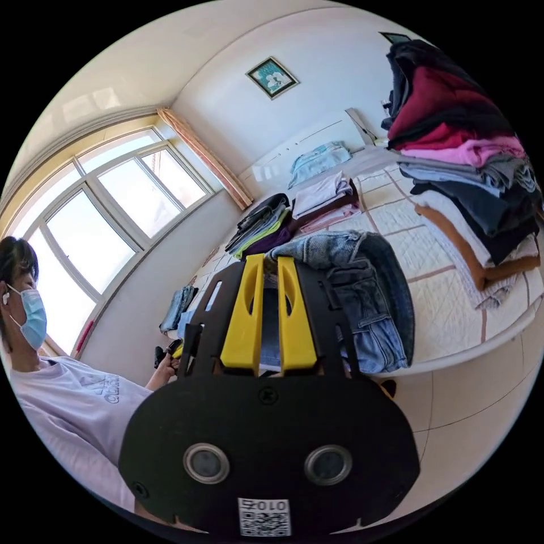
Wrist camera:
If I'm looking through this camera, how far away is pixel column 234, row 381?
4.9 cm
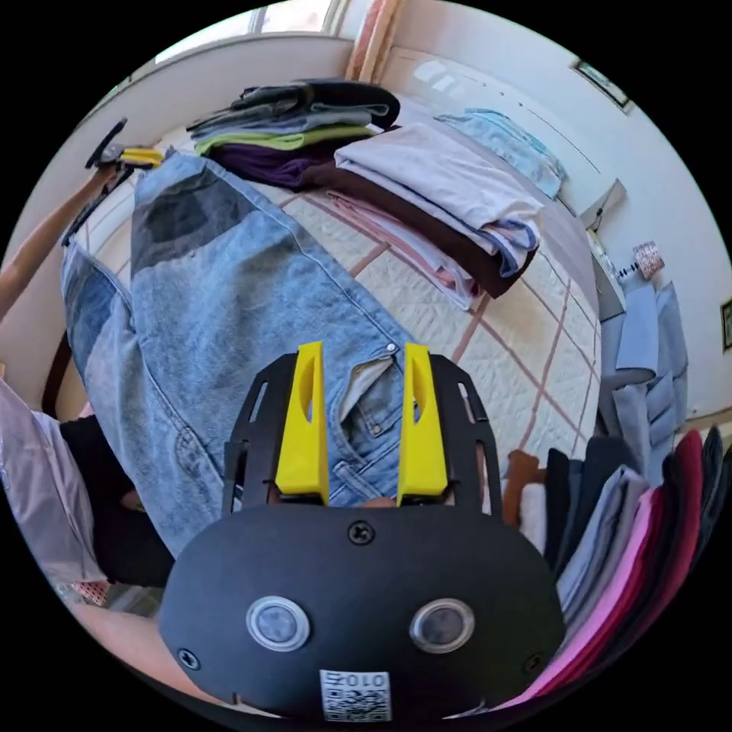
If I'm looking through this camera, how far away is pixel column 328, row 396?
23.5 cm
